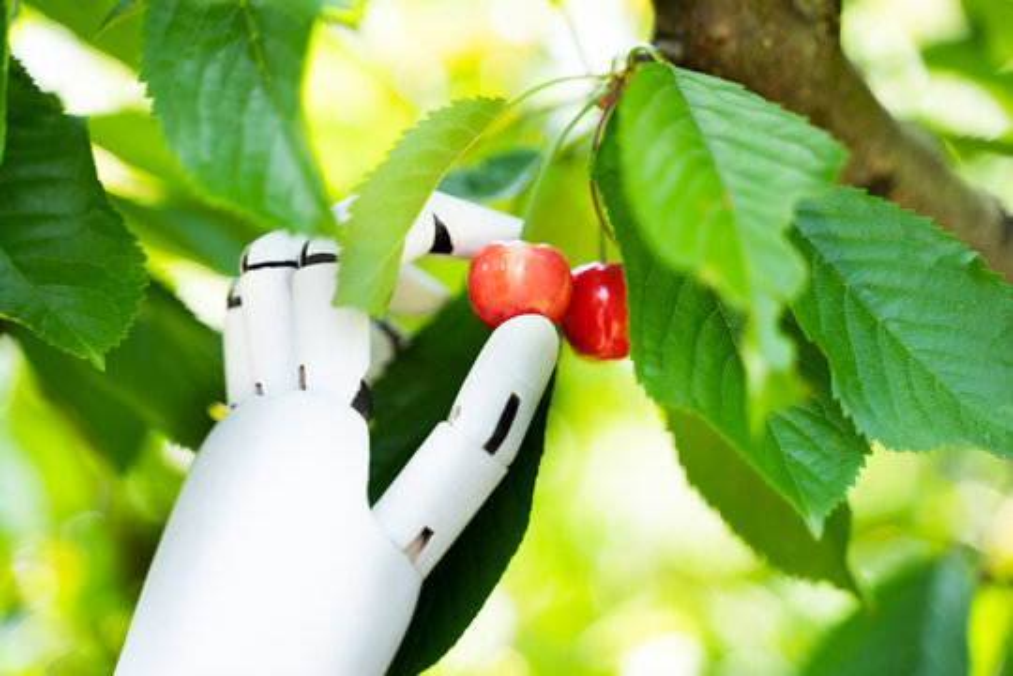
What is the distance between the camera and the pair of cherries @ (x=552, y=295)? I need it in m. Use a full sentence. The camera is separated from the pair of cherries @ (x=552, y=295) by 0.324 m.
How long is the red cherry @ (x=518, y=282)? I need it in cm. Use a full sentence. The estimated length of the red cherry @ (x=518, y=282) is 2.4 cm.
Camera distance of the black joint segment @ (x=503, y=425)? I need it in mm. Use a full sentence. The camera is separated from the black joint segment @ (x=503, y=425) by 318 mm.
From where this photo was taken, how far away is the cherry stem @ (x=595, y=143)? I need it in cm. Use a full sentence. The estimated depth of the cherry stem @ (x=595, y=143) from the camera is 32.7 cm.
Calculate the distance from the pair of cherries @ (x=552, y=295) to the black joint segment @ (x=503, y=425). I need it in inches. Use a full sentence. The vector from the pair of cherries @ (x=552, y=295) to the black joint segment @ (x=503, y=425) has a length of 1.3 in.
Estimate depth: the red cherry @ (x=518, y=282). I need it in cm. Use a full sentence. Seen from the camera, the red cherry @ (x=518, y=282) lies at a depth of 32.2 cm.
